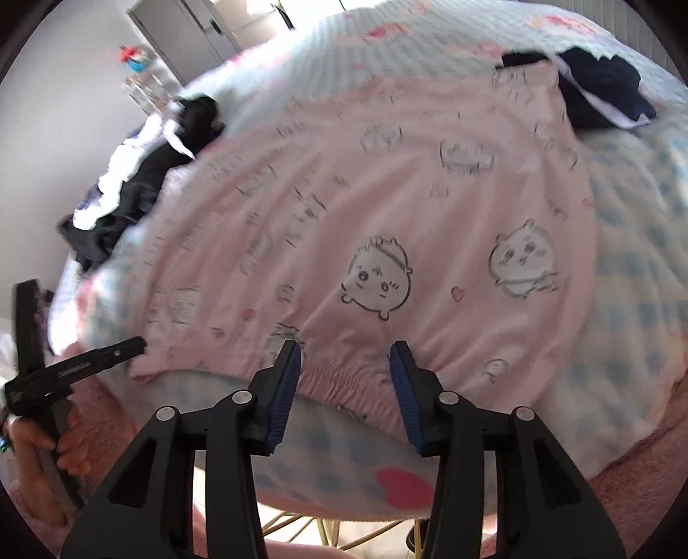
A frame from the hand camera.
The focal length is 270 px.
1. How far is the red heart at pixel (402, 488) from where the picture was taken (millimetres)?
123 millimetres
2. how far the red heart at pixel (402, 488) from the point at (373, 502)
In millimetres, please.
21 millimetres
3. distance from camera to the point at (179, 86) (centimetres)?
190.6 centimetres
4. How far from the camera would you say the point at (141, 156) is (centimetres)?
37.4 centimetres
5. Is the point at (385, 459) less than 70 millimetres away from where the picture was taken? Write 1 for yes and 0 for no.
0
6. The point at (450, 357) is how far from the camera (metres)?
0.140 metres
